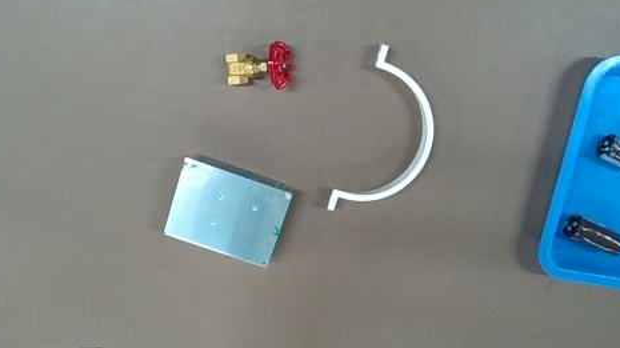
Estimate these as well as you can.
**Question:** Please report the distance between the lens and the dark electrolytic capacitor at (580,228).
**Answer:** roughly 60.2 centimeters

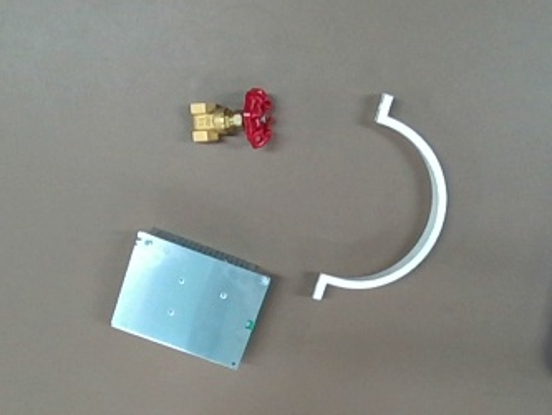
**Question:** Please report the distance between the lens and the grey metal box.
**Answer:** roughly 60.7 centimeters

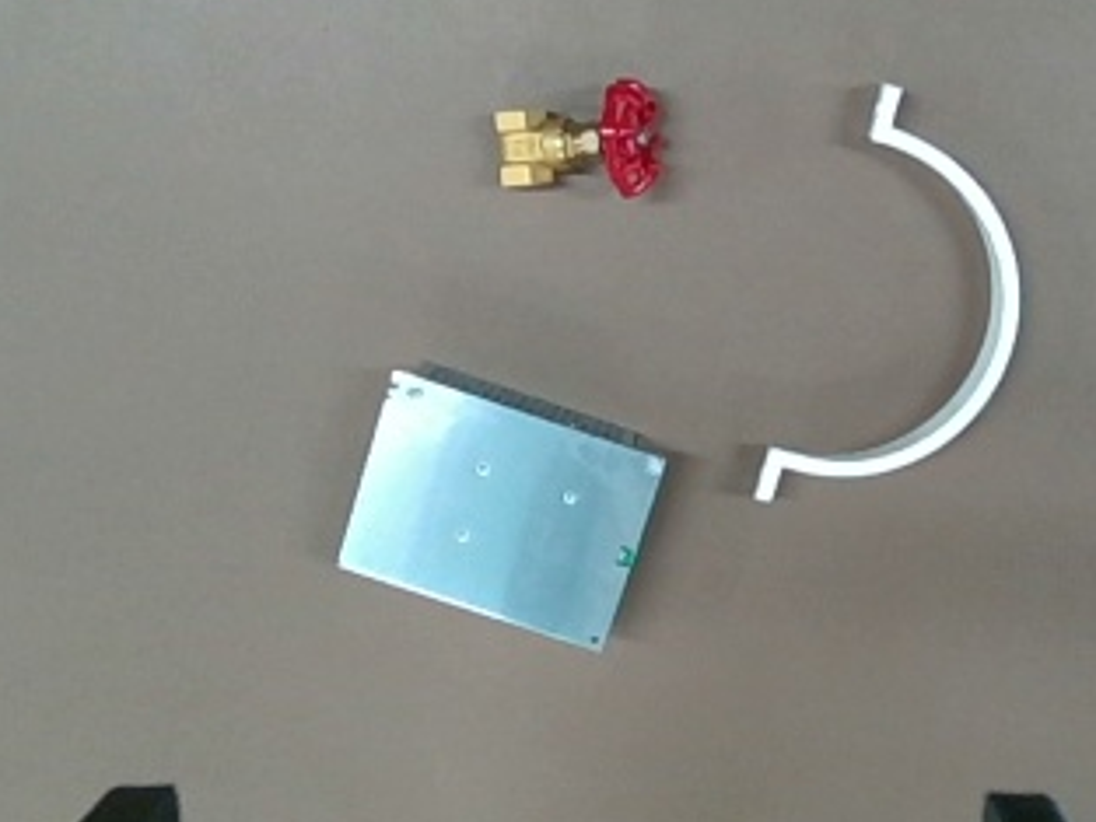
**Question:** Please report the distance between the lens and the grey metal box.
**Answer:** roughly 62.0 centimeters

